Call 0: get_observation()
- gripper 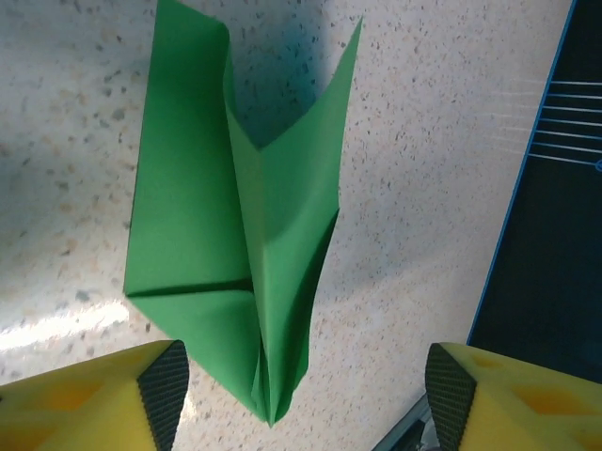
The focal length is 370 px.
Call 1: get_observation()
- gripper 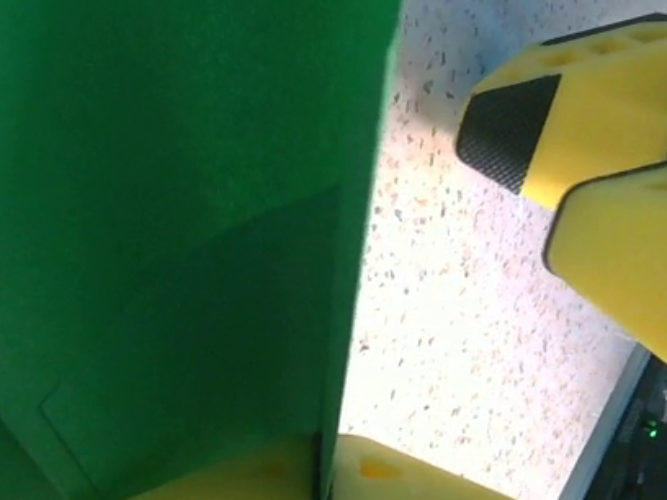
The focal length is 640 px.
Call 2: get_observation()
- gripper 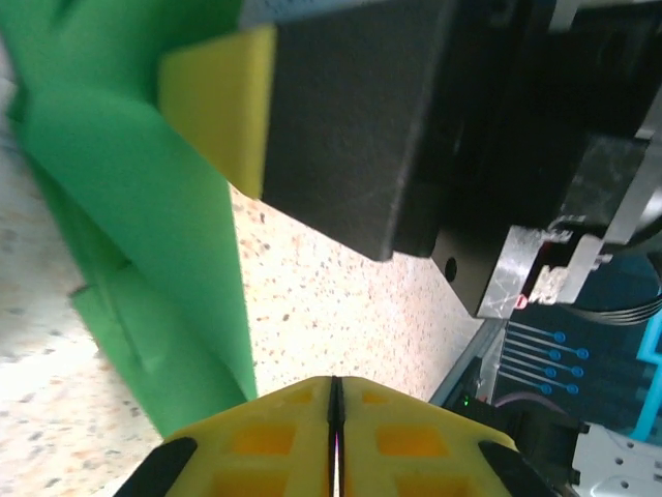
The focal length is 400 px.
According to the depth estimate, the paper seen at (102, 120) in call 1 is 7.2cm from the camera.
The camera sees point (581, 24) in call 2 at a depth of 7.7cm.
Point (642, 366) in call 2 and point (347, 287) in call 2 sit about 68.2cm from each other.
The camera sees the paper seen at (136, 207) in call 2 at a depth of 10.3cm.
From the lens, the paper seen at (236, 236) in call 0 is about 15.7cm away.
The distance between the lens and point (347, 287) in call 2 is 21.3cm.
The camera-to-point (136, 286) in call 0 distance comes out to 12.9cm.
